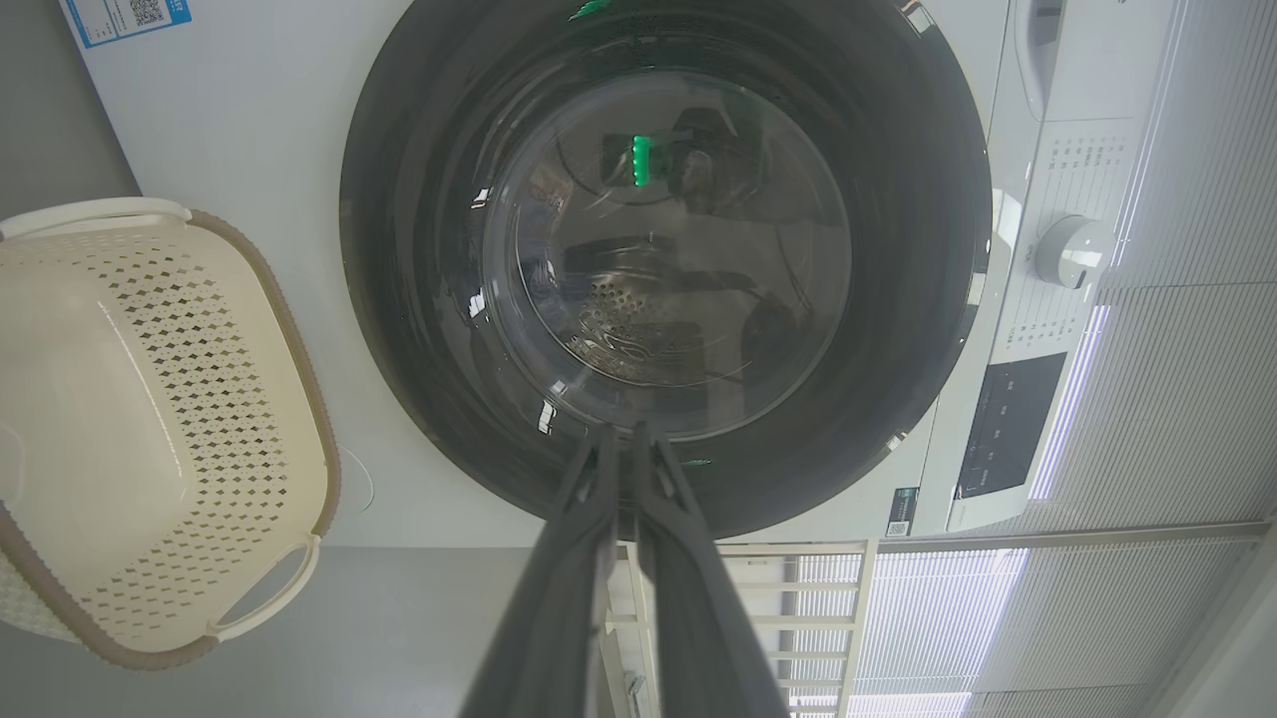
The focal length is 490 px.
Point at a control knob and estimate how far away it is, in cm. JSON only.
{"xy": [1071, 250], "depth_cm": 40.1}
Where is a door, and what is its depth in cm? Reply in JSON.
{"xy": [419, 250], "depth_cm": 37.2}
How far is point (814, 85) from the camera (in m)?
0.32
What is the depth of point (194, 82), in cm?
35.2
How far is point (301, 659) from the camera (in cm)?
57.2
